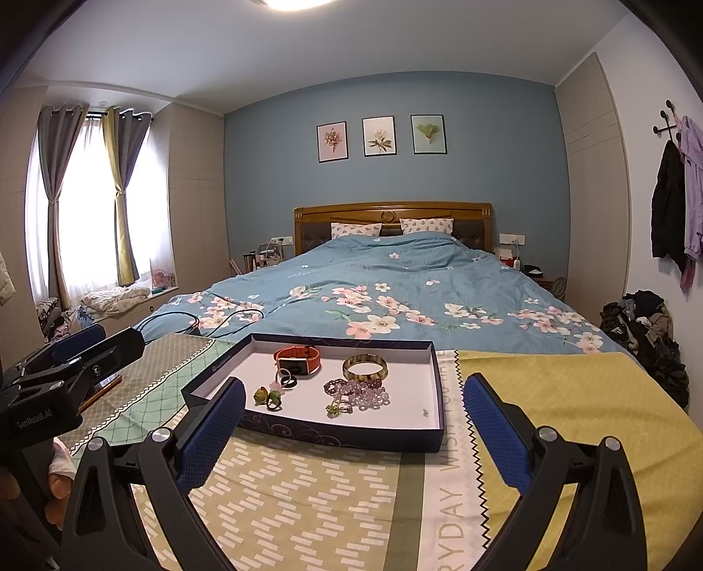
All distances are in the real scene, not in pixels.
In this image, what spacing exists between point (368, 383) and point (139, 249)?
2.760 metres

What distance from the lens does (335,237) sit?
89.56 inches

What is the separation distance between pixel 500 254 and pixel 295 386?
2312 millimetres

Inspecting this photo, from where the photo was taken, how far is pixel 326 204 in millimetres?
2431

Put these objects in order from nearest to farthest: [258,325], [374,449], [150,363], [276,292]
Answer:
[374,449], [150,363], [258,325], [276,292]

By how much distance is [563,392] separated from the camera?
258 mm

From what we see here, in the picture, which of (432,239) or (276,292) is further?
(432,239)

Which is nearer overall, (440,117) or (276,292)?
(276,292)

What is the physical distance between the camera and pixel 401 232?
2170 millimetres

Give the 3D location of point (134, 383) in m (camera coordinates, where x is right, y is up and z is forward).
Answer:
(-0.353, -0.127, 0.315)

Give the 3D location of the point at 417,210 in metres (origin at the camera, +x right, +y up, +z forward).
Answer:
(0.543, 0.798, 2.151)

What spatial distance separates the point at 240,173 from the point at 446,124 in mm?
2174

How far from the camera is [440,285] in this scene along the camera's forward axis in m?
1.154

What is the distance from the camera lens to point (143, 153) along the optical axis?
1810mm

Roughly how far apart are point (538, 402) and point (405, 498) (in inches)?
8.03

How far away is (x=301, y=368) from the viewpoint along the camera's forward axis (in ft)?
1.181

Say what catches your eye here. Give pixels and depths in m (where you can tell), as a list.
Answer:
- orange watch (298,359): 0.359 m
- dark blue tray (334,433): 0.230 m
- amber bangle (365,367)
- small green pendant (333,411): 0.286 m

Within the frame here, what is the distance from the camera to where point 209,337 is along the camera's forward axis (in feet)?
2.457
